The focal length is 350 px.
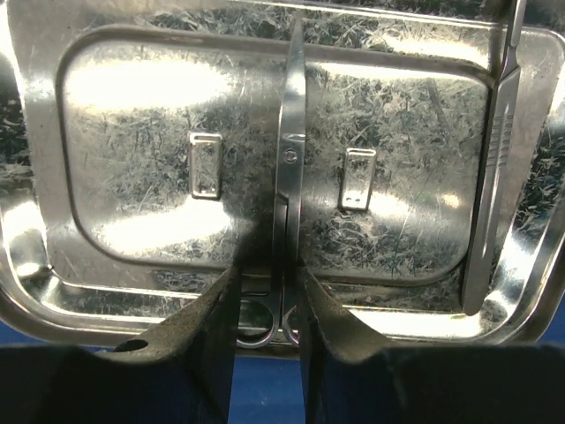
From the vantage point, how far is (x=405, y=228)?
0.469 feet

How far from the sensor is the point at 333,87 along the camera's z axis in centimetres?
12.4

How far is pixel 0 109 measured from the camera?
0.416 feet

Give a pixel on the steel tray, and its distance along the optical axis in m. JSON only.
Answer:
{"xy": [132, 88], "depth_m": 0.124}

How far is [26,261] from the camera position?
147 mm

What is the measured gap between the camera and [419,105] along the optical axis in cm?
12.7

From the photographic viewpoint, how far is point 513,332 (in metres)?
0.157

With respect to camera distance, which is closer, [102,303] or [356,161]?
[356,161]

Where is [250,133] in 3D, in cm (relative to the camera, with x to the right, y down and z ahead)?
(-1.4, -3.1, 13.0)

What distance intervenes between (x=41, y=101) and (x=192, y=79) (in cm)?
5.8

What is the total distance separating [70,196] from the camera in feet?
0.453

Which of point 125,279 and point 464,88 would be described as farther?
point 125,279

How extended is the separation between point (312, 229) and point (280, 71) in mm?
62

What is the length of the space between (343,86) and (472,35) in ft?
0.156

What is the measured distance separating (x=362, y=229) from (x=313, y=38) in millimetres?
75

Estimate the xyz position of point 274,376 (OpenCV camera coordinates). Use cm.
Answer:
(-0.7, 7.9, 16.8)

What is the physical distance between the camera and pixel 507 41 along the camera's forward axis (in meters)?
0.119

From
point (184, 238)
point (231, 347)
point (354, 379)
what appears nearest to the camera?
point (354, 379)
